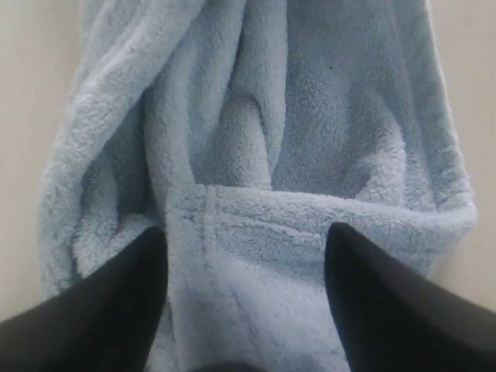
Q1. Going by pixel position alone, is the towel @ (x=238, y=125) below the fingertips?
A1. No

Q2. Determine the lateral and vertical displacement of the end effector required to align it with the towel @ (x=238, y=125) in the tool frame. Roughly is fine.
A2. Left: 0 in, up: 1 in

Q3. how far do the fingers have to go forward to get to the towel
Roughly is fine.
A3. 3 in

